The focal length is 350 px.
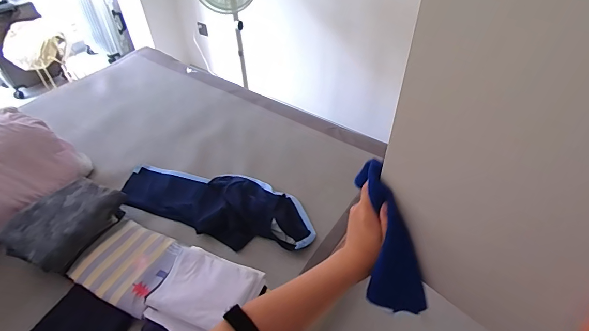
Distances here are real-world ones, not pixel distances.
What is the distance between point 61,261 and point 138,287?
0.286 meters

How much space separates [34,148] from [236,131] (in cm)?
75.3

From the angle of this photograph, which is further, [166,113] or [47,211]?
[166,113]

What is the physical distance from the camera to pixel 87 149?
1522 mm

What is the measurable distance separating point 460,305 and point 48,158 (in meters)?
1.416

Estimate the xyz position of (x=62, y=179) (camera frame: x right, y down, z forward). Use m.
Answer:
(-0.878, 0.054, 1.331)

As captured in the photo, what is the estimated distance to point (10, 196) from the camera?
4.095ft

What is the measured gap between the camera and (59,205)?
3.915ft

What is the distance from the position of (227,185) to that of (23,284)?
0.711 metres

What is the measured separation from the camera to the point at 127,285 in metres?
1.059

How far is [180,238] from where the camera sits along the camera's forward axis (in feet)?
4.045

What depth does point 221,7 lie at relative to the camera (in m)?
1.987

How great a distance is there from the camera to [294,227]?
122.1 centimetres

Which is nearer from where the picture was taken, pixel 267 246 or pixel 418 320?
pixel 267 246

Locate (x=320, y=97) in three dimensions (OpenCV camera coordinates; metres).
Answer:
(0.175, -0.449, 2.289)

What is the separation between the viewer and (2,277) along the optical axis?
1.140 m

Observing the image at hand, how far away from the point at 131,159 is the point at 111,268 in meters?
0.571

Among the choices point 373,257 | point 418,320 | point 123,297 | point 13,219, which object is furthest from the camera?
point 418,320

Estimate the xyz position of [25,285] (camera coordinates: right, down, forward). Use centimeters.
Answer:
(-84.9, 37.9, 111.5)

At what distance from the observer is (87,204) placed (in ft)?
3.832

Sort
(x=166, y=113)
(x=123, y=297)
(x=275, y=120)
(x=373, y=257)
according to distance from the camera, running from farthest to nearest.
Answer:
(x=166, y=113)
(x=275, y=120)
(x=123, y=297)
(x=373, y=257)

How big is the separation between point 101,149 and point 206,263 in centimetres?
87.4

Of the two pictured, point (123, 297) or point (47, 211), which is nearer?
point (123, 297)
